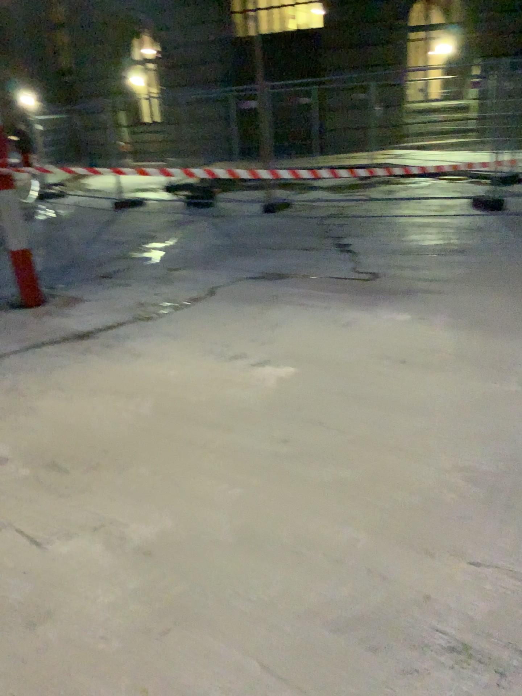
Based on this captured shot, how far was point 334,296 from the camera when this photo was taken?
16.3ft

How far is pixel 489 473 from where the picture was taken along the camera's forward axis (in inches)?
93.3

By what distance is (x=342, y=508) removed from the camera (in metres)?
2.22

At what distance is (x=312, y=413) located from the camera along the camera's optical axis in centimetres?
299

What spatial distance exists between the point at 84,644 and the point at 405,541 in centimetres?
110

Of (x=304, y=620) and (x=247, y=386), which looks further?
(x=247, y=386)

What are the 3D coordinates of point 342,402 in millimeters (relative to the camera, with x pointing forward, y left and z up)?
(3086, -442, -331)

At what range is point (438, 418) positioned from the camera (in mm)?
2844

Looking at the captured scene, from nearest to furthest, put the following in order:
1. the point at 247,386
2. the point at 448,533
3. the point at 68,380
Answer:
the point at 448,533, the point at 247,386, the point at 68,380

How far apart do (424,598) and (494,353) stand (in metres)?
2.14

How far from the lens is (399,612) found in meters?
1.74

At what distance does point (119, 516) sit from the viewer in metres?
2.29

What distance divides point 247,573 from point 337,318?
108 inches

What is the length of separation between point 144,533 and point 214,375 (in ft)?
4.82

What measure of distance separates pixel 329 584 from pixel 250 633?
0.30 meters

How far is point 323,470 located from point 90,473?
105 cm

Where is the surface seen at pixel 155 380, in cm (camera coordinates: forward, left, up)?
(353, 64, -25)

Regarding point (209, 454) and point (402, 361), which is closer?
point (209, 454)

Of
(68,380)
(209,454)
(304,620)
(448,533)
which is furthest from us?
(68,380)

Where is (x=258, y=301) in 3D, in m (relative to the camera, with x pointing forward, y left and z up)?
(4.98, 0.01, 0.33)

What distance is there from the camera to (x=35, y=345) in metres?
4.28

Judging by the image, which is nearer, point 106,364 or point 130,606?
point 130,606

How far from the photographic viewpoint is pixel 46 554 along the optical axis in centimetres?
211
